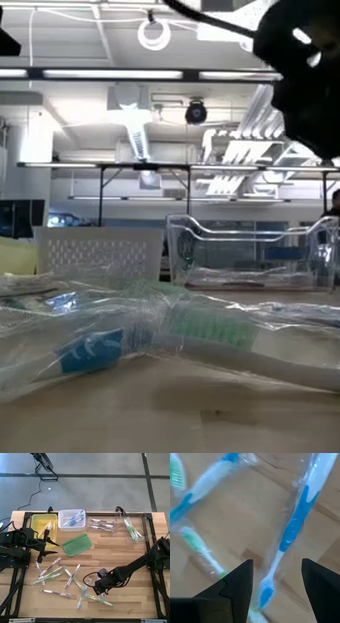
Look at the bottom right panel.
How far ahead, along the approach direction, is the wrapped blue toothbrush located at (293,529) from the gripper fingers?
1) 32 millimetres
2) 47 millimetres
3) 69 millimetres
1
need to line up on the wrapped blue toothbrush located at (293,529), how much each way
Right: 14 millimetres; up: 16 millimetres
